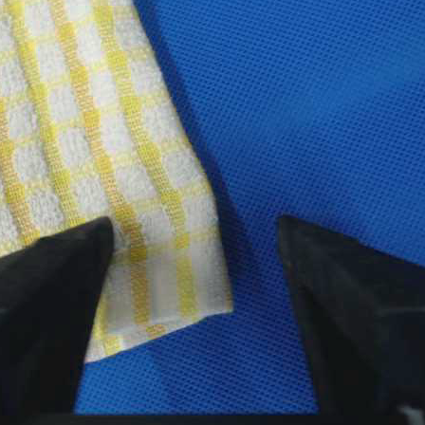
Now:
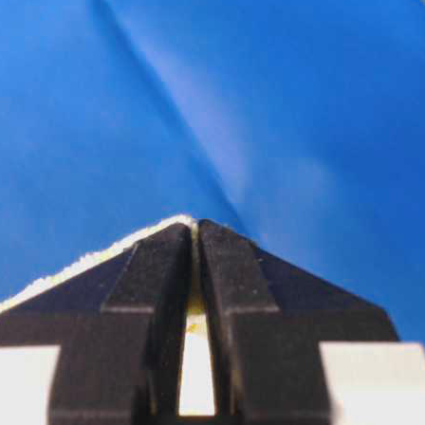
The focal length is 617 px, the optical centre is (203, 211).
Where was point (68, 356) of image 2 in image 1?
on the gripper
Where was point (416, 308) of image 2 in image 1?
out of view
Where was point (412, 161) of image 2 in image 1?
out of view
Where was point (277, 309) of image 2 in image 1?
on the gripper
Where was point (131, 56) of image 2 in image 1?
out of view
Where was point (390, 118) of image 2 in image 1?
out of view
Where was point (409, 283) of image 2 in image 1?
out of view
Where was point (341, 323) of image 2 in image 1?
on the gripper
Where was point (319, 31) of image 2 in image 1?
out of view
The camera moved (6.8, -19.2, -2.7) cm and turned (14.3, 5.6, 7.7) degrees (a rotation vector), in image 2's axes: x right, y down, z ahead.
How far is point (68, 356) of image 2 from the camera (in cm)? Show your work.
In image 1: it moves with the camera, so can't triangulate
Depth ≈ 7.9 cm
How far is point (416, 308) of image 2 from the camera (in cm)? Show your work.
In image 1: out of view, so can't triangulate
Depth ≈ 24.5 cm
